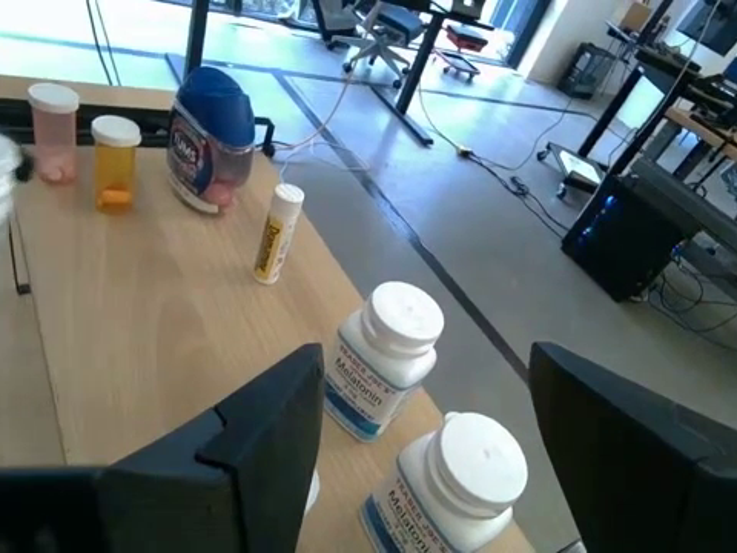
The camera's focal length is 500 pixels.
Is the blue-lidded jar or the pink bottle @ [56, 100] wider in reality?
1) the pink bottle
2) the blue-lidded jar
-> 2) the blue-lidded jar
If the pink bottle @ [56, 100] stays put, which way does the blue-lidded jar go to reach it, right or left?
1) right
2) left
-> 2) left
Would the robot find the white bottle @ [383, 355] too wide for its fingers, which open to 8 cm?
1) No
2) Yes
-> 1) No
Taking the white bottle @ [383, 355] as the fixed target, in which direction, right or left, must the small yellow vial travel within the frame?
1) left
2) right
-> 2) right
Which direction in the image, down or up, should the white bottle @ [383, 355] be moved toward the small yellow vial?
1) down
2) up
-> 2) up
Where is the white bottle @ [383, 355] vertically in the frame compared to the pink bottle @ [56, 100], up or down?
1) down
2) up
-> 1) down
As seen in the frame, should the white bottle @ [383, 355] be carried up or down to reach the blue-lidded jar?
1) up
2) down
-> 1) up
